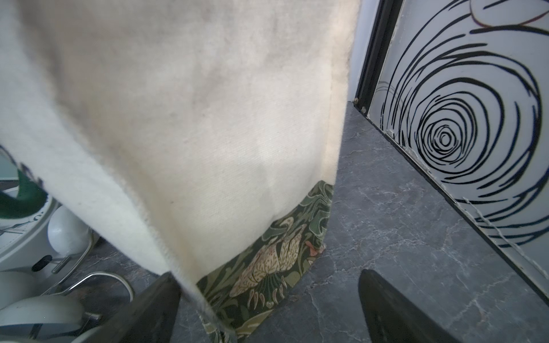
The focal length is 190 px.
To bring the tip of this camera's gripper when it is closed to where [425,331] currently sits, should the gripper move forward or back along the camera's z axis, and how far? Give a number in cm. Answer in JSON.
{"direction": "back", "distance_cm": 3.6}

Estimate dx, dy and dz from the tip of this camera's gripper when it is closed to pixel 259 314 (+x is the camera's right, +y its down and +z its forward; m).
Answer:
(-0.009, 0.061, 0.064)

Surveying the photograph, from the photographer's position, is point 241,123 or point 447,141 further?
point 447,141

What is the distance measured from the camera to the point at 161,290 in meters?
0.080

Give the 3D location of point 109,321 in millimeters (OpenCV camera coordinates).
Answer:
(-54, 48, 65)

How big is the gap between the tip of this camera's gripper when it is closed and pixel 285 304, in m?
0.096

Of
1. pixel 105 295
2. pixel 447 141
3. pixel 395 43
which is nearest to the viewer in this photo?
pixel 105 295

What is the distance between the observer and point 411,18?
1.108ft

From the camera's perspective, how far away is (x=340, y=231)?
0.218 meters

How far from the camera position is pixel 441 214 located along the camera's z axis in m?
0.226

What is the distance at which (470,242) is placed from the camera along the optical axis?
0.662 feet

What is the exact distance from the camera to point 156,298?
7.7 centimetres

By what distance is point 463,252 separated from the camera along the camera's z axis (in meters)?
0.195

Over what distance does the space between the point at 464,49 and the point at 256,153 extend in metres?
0.347

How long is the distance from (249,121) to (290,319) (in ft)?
0.518

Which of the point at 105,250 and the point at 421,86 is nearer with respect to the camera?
the point at 105,250

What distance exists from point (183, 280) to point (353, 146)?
0.312 meters

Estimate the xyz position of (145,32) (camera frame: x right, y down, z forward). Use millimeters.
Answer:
(-35, -37, 55)

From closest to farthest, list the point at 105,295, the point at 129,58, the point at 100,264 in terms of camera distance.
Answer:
the point at 129,58
the point at 105,295
the point at 100,264

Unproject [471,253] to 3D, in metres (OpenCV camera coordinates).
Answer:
(0.205, 0.078, 0.193)

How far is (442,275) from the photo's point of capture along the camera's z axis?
18.1 cm

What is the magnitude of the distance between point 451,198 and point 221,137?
374mm

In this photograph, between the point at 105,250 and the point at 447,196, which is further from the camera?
the point at 447,196

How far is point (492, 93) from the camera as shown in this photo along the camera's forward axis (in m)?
0.234

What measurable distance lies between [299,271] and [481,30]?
352 mm

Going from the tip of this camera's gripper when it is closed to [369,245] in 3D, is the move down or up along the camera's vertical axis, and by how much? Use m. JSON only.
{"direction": "down", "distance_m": 0.023}

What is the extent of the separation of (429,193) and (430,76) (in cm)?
19.2
